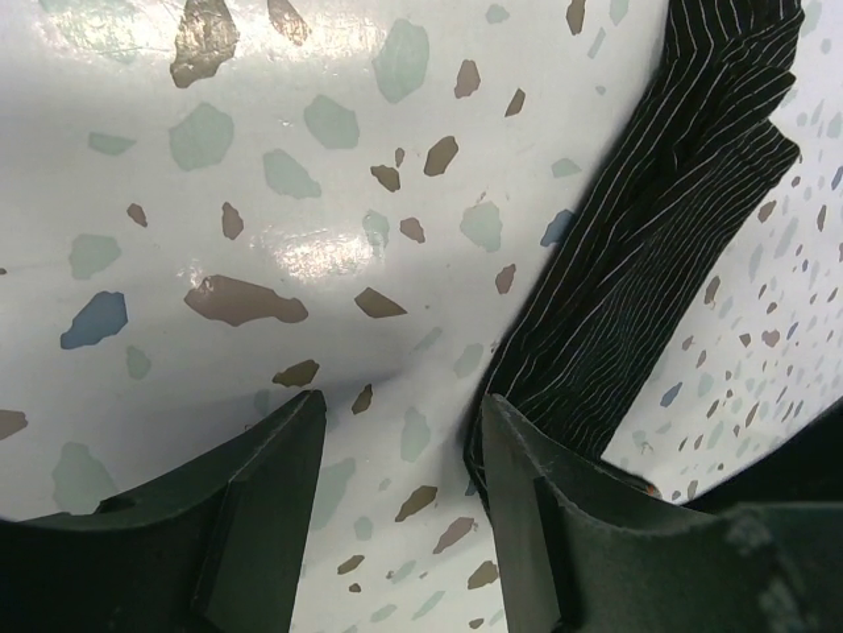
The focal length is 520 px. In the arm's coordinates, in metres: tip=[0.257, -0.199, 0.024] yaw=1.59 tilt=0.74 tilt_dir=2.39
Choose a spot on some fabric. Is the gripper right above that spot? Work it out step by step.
Fabric: at (698, 157)
Where the gripper would land: (373, 382)
Offset right in the picture ≈ 0.143 m
Offset up in the picture ≈ 0.067 m
Picture right, in the arm's axes = (cos(yaw), sin(yaw)) = (cos(1.59), sin(1.59)) = (-0.019, 1.000)
Picture up, in the arm's axes = (-sin(yaw), cos(yaw)) = (-1.000, -0.019)
Move = offset right * picture right + offset up * picture up = 0.143 * (-0.019, 1.000) + 0.067 * (-1.000, -0.019) = (-0.070, 0.142) m
New position = tip + move = (0.257, -0.199) + (-0.070, 0.142) = (0.187, -0.057) m
Distance to move = sqrt((-0.070)^2 + 0.142^2) = 0.158 m
Lined up (within 0.02 m)? 0.158 >= 0.02, so no
